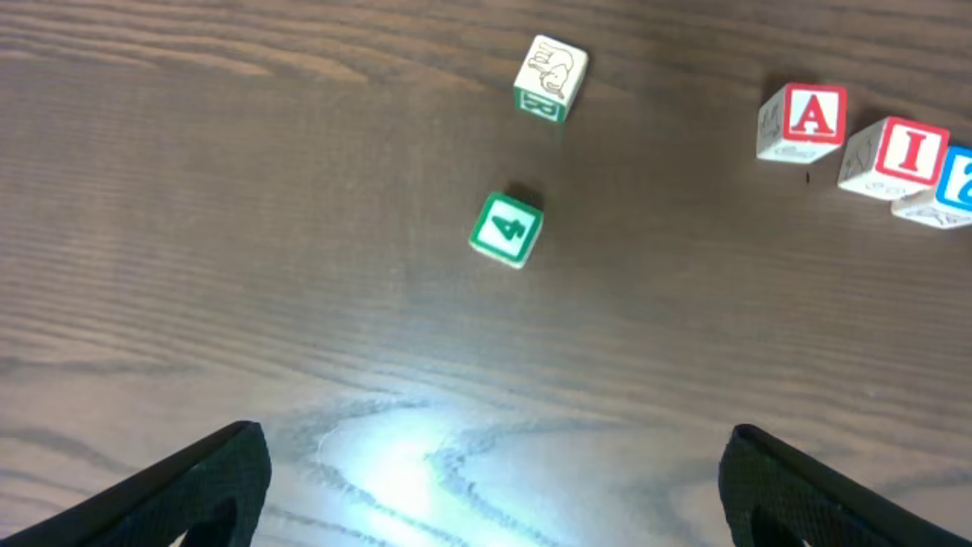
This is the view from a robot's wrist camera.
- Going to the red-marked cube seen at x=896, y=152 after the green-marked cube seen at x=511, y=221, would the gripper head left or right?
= right
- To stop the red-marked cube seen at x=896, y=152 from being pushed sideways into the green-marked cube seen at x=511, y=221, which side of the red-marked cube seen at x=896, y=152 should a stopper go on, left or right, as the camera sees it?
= left
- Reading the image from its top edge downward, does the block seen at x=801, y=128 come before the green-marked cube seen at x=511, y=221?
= yes
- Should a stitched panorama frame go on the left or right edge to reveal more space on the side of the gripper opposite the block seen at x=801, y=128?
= left
